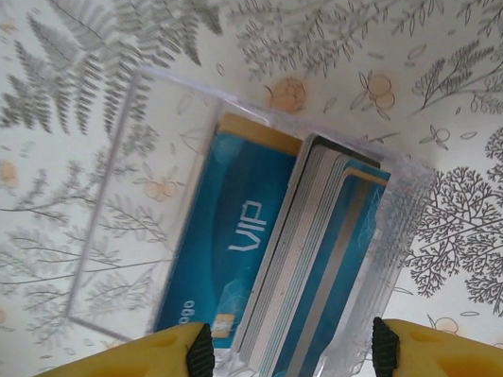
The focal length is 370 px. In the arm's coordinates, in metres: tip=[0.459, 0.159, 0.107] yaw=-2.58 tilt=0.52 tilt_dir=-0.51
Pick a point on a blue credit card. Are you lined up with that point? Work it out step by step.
Blue credit card: at (242, 187)
Spot straight below the gripper: (339, 271)
Offset right in the picture: about -0.026 m
Offset up in the picture: about 0.039 m
Picture right, in the arm's axes = (cos(yaw), sin(yaw)) = (cos(-2.58), sin(-2.58)) = (-0.846, -0.533)
Picture up, in the arm's axes = (-sin(yaw), cos(yaw)) = (0.533, -0.846)
Move = offset right * picture right + offset up * picture up = -0.026 * (-0.846, -0.533) + 0.039 * (0.533, -0.846) = (0.043, -0.019) m
Goal = tip + move = (0.459, 0.159) + (0.043, -0.019) = (0.502, 0.140) m
Length of the move = sqrt(0.043^2 + (-0.019)^2) = 0.047 m
Lined up (within 0.02 m)? 0.047 >= 0.02, so no
